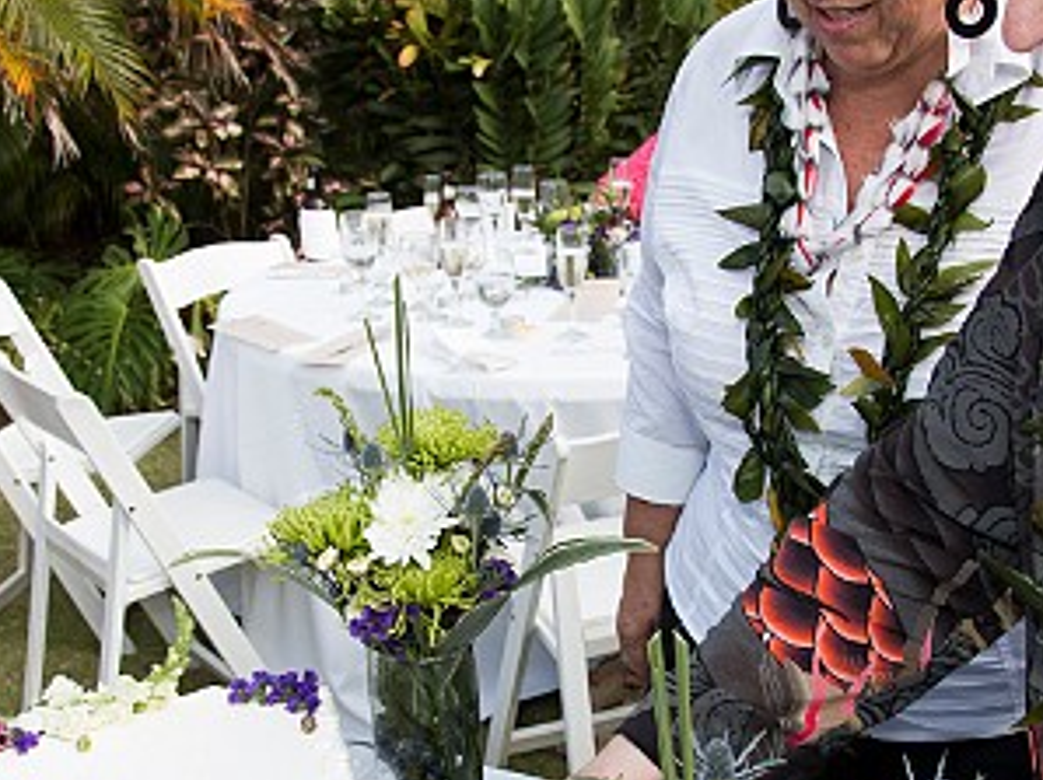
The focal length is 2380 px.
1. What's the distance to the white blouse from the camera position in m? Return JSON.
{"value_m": 1.68}
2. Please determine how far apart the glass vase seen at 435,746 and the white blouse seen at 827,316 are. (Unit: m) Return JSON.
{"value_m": 0.42}
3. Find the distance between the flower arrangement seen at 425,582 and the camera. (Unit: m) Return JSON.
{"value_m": 1.44}
